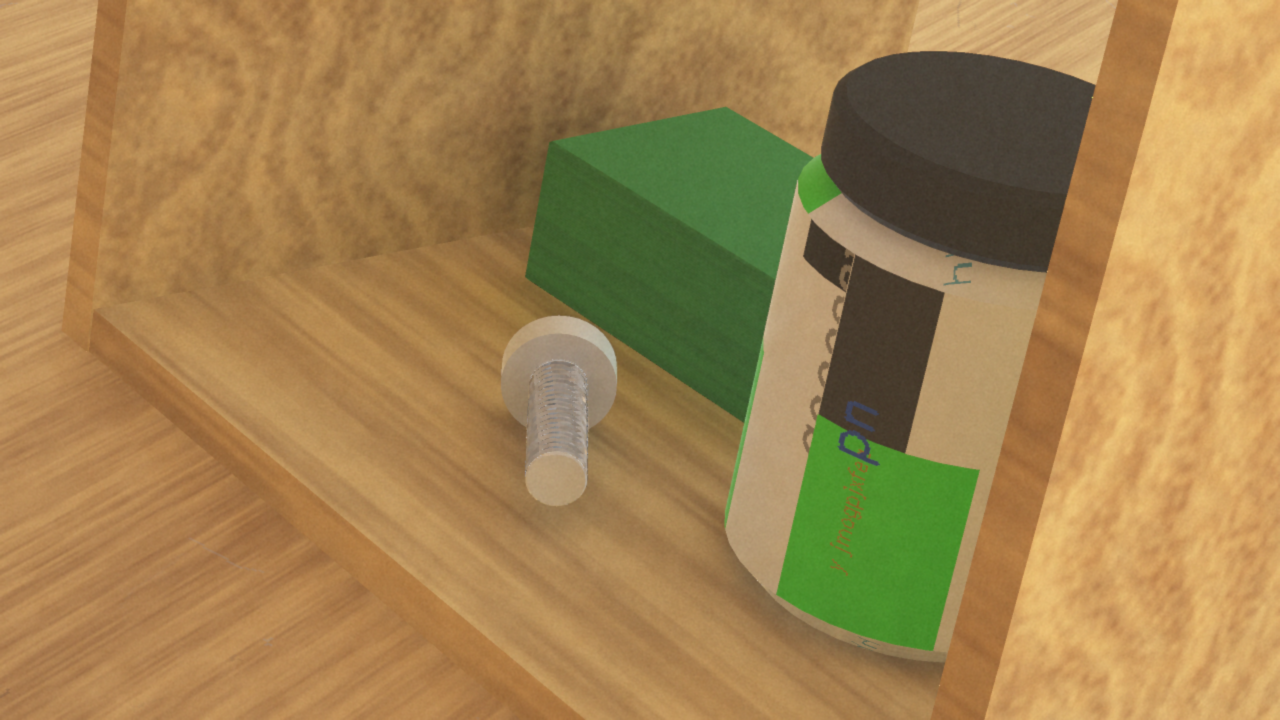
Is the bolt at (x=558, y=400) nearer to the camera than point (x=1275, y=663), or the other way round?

point (x=1275, y=663)

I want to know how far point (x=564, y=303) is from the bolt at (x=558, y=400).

78 millimeters

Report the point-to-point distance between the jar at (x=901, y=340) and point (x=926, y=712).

69 millimeters

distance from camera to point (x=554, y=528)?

622 millimeters

